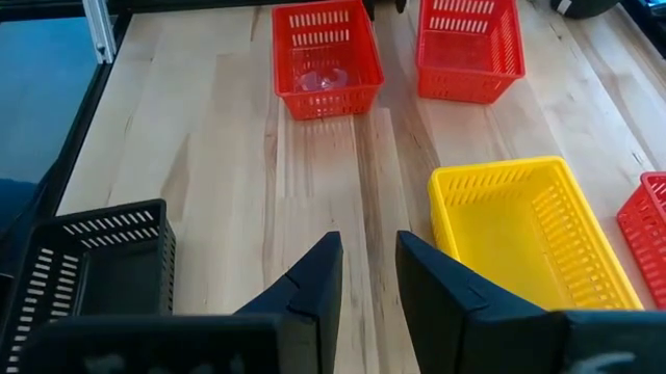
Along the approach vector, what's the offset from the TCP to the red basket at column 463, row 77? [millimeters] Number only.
288
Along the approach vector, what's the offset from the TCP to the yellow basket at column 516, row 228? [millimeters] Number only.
191
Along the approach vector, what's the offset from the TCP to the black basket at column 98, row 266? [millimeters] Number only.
167
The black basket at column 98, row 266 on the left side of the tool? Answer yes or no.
Yes
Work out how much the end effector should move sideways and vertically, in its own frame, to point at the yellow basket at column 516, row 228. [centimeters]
15.8 right and 9.2 down
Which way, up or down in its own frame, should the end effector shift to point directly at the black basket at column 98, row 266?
down
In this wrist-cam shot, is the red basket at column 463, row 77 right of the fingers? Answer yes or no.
Yes
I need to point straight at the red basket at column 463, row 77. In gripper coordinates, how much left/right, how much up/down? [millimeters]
124 right and 40 up
